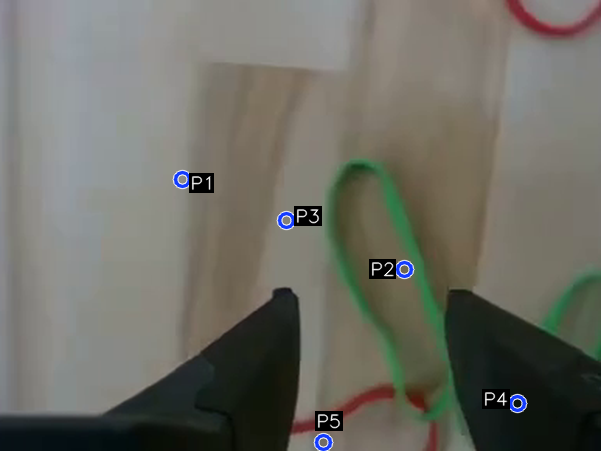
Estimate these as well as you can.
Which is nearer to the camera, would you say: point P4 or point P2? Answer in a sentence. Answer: Comparing point P4 and point P2, the smaller distance from the camera belongs to point P4.
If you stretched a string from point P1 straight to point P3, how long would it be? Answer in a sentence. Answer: Going straight from point P1 to point P3 covers 3.3 cm.
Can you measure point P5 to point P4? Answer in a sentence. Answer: The distance from point P5 to point P4 is 10.0 cm.
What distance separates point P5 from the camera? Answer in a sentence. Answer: The image puts point P5 at a depth of 15.9 cm.
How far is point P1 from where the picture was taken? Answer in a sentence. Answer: The distance between the camera and point P1 comes out to 15.2 cm.
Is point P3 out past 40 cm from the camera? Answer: No
